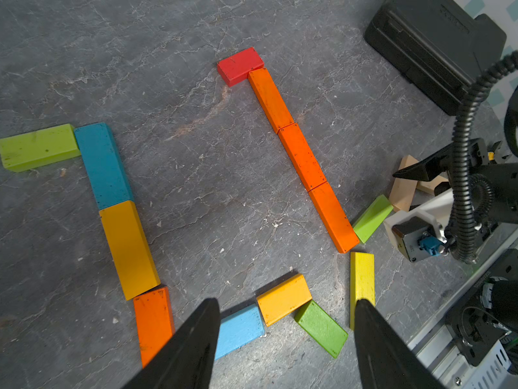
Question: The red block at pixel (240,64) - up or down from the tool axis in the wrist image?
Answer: up

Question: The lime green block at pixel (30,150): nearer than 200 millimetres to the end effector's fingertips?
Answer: no

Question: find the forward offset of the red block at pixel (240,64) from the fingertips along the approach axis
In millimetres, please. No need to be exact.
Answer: 285 millimetres

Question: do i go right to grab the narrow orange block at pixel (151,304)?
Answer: no

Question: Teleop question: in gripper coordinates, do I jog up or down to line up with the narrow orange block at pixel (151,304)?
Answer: down

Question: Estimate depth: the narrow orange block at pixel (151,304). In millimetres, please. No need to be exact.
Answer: 216 millimetres

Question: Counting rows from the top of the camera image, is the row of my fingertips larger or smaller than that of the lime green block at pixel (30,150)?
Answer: larger

